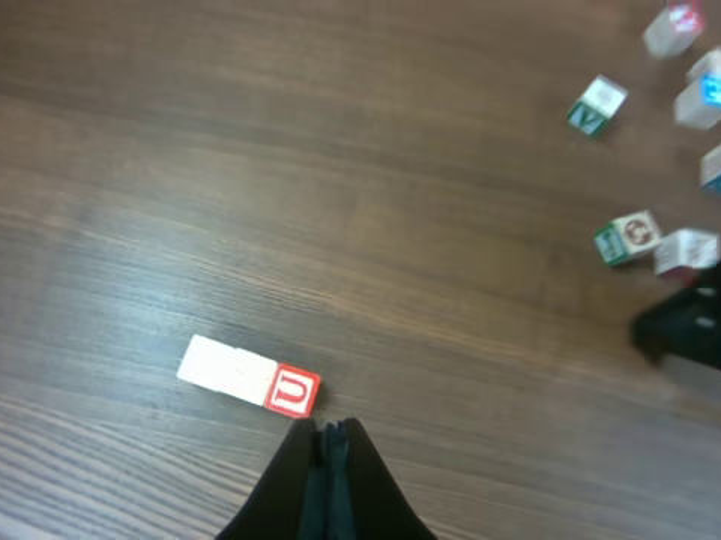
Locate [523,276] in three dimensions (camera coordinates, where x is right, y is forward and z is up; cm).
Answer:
(12.9, 39.5, -0.5)

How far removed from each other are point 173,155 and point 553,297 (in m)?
0.328

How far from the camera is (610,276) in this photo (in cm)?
40.4

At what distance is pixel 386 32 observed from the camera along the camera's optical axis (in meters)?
0.457

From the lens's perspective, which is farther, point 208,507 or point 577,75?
point 577,75

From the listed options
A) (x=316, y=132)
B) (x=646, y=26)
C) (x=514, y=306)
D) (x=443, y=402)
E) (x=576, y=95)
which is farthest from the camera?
(x=646, y=26)

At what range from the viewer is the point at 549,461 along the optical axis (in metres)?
0.353

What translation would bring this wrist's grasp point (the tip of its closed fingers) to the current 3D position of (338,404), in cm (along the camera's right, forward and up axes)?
(-1.0, 25.3, -6.2)

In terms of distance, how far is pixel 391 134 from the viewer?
1.384 ft

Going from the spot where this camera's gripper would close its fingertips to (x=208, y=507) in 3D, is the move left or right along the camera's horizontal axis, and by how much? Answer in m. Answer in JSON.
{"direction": "left", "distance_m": 0.096}

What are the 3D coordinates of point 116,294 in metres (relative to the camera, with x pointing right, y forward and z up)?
(-0.183, 0.354, -0.019)

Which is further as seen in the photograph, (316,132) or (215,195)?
(316,132)

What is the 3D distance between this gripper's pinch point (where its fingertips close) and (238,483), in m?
0.266

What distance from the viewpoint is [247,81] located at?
0.424 m

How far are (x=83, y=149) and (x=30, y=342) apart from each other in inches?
6.33

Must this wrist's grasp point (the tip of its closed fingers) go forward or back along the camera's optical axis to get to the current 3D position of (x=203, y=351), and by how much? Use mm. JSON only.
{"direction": "forward", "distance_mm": 224}

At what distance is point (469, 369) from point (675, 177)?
26.0cm

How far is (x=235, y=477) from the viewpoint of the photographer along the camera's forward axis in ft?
1.067

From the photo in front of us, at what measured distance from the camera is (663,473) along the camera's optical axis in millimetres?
360

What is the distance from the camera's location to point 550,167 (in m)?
0.430

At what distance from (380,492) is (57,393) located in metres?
0.345

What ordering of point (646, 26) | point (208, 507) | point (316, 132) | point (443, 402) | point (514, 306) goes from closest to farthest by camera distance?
point (208, 507)
point (443, 402)
point (514, 306)
point (316, 132)
point (646, 26)

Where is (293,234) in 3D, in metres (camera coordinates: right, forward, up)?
(-0.053, 0.384, 0.028)

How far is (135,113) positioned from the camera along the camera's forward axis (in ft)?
1.321

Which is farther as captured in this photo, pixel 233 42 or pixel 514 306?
pixel 233 42

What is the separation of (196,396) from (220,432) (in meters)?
0.030

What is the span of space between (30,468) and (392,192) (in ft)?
1.083
